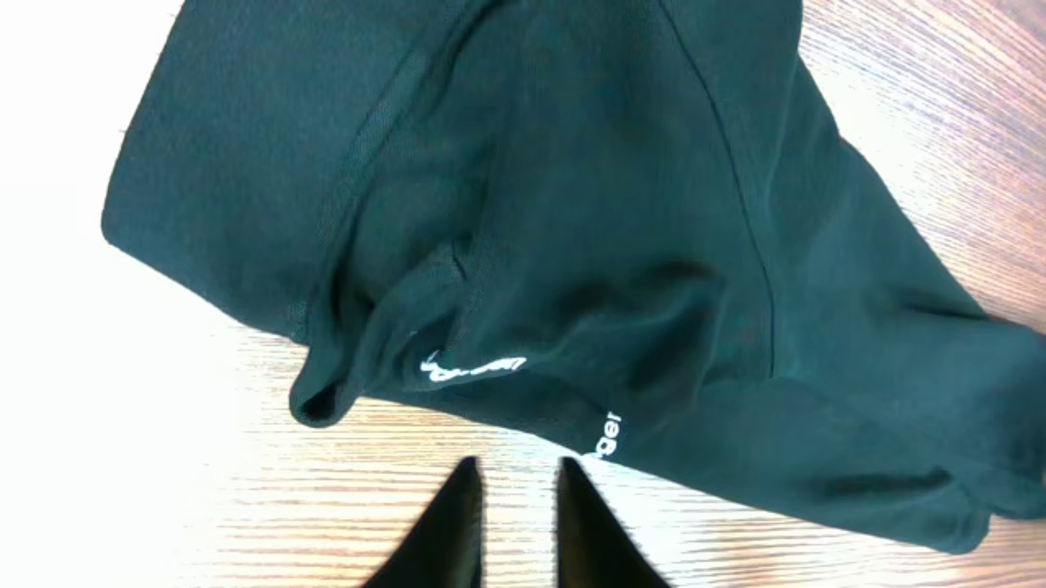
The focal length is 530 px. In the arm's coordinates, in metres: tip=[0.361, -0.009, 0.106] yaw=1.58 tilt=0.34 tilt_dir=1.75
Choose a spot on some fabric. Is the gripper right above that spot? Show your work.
Fabric: at (531, 198)
Spot straight below the gripper: (419, 269)
Offset right in the picture: about 0.044 m
Offset up in the picture: about 0.024 m
Picture right, in the arm's axes = (cos(yaw), sin(yaw)) = (cos(1.58), sin(1.58)) = (-0.009, 1.000)
Picture up, in the arm's axes = (-sin(yaw), cos(yaw)) = (-1.000, -0.009)
Move = offset right * picture right + offset up * picture up = 0.044 * (-0.009, 1.000) + 0.024 * (-1.000, -0.009) = (-0.024, 0.044) m
Target = tip + move = (0.361, -0.009) + (-0.024, 0.044) = (0.337, 0.035) m
Distance to move = sqrt((-0.024)^2 + 0.044^2) = 0.050 m
Lined up (within 0.02 m)? 0.050 >= 0.02, so no
